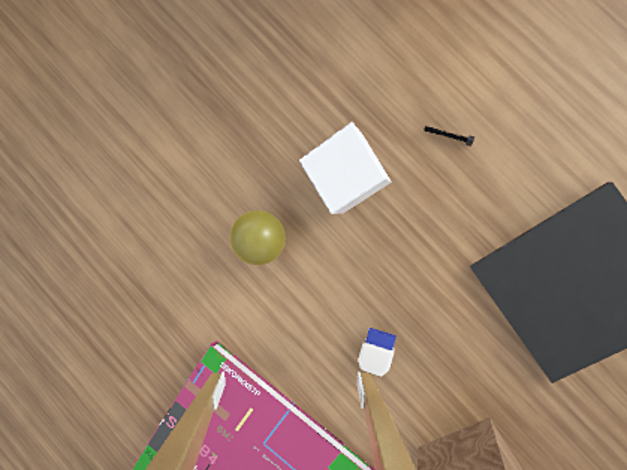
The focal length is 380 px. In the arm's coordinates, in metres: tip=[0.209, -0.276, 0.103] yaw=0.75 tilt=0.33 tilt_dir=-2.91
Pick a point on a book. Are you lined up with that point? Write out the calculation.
Book: at (256, 463)
Spot straight below the gripper: (341, 313)
Offset right in the picture ~ -0.068 m
Offset up in the picture ~ -0.132 m
Picture right, in the arm's axes = (cos(yaw), sin(yaw)) = (cos(0.75), sin(0.75)) = (0.732, 0.682)
Picture up, in the arm's axes = (-sin(yaw), cos(yaw)) = (-0.682, 0.732)
Move = offset right * picture right + offset up * picture up = -0.068 * (0.732, 0.682) + (-0.132) * (-0.682, 0.732) = (0.040, -0.143) m
New position = tip + move = (0.209, -0.276) + (0.040, -0.143) = (0.249, -0.419) m
Distance to move = sqrt(0.040**2 + (-0.143)**2) = 0.148 m
Lined up (within 0.02 m)? 0.148 >= 0.02, so no
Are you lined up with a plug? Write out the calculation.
Plug: at (377, 352)
Spot straight below the gripper: (341, 313)
Offset right in the picture ~ 0.030 m
Offset up in the picture ~ -0.024 m
Picture right, in the arm's axes = (cos(yaw), sin(yaw)) = (cos(0.75), sin(0.75)) = (0.732, 0.682)
Picture up, in the arm's axes = (-sin(yaw), cos(yaw)) = (-0.682, 0.732)
Move = offset right * picture right + offset up * picture up = 0.030 * (0.732, 0.682) + (-0.024) * (-0.682, 0.732) = (0.038, 0.003) m
New position = tip + move = (0.209, -0.276) + (0.038, 0.003) = (0.247, -0.273) m
Distance to move = sqrt(0.038**2 + 0.003**2) = 0.038 m
Lined up (within 0.02 m)? 0.038 >= 0.02, so no
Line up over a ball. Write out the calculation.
Ball: at (258, 237)
Spot straight below the gripper: (341, 313)
Offset right in the picture ~ -0.050 m
Offset up in the picture ~ 0.060 m
Picture right, in the arm's axes = (cos(yaw), sin(yaw)) = (cos(0.75), sin(0.75)) = (0.732, 0.682)
Picture up, in the arm's axes = (-sin(yaw), cos(yaw)) = (-0.682, 0.732)
Move = offset right * picture right + offset up * picture up = -0.050 * (0.732, 0.682) + 0.060 * (-0.682, 0.732) = (-0.078, 0.010) m
New position = tip + move = (0.209, -0.276) + (-0.078, 0.010) = (0.131, -0.266) m
Distance to move = sqrt((-0.078)**2 + 0.010**2) = 0.079 m
Lined up before moving (within 0.02 m)? 0.079 >= 0.02, so no
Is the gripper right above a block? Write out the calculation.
Block: at (344, 169)
Spot straight below the gripper: (341, 313)
Offset right in the picture ~ 0.011 m
Offset up in the picture ~ 0.102 m
Picture right, in the arm's axes = (cos(yaw), sin(yaw)) = (cos(0.75), sin(0.75)) = (0.732, 0.682)
Picture up, in the arm's axes = (-sin(yaw), cos(yaw)) = (-0.682, 0.732)
Move = offset right * picture right + offset up * picture up = 0.011 * (0.732, 0.682) + 0.102 * (-0.682, 0.732) = (-0.062, 0.082) m
New position = tip + move = (0.209, -0.276) + (-0.062, 0.082) = (0.147, -0.194) m
Distance to move = sqrt((-0.062)**2 + 0.082**2) = 0.103 m
Lined up (within 0.02 m)? 0.103 >= 0.02, so no
